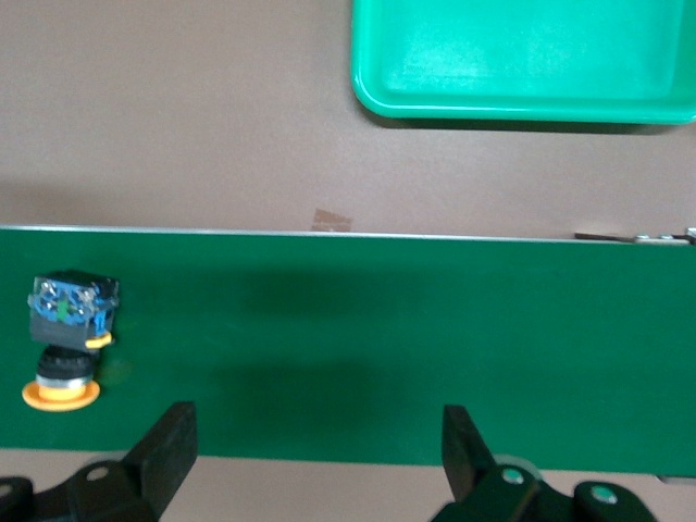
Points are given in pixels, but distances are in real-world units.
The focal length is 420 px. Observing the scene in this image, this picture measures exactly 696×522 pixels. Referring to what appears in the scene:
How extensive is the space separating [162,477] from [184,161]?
0.257 meters

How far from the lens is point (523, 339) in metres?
0.260

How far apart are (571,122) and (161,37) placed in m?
0.312

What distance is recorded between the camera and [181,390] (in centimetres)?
27.0

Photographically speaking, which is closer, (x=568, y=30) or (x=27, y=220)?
(x=568, y=30)

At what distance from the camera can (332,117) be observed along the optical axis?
31.5 centimetres

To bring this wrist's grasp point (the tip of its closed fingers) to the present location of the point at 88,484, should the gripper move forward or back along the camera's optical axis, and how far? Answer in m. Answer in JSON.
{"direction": "back", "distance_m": 0.063}

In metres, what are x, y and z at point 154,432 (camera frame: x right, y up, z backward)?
(-0.059, -0.051, -0.126)

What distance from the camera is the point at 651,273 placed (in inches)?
9.96

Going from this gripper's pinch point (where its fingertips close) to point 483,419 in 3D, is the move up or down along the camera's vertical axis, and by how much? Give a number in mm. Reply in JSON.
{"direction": "down", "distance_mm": 40}

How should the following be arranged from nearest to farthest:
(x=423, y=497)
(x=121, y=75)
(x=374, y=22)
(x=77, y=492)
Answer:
(x=77, y=492) < (x=374, y=22) < (x=121, y=75) < (x=423, y=497)

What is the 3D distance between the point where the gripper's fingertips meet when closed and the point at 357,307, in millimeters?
102

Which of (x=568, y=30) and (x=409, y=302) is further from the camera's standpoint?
(x=568, y=30)

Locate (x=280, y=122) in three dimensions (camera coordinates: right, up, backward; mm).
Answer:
(-53, 106, -317)

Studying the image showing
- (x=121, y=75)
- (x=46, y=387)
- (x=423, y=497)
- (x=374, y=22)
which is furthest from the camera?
(x=423, y=497)

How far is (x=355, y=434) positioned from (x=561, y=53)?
30.4 cm

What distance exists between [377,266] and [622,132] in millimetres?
217

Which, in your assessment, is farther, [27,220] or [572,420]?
[27,220]

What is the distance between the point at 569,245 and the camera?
0.251 metres

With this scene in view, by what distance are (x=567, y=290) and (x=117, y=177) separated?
33.3cm

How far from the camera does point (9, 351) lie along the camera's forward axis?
27.1 centimetres

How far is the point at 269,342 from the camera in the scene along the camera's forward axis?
0.264 metres

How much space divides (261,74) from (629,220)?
0.299 m

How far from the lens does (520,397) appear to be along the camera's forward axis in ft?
0.868

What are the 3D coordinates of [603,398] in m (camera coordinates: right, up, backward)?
(0.160, -0.086, -0.264)

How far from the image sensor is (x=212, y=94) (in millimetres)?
316

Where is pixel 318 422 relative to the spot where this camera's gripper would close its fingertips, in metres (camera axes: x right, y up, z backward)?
(-0.010, -0.043, -0.106)
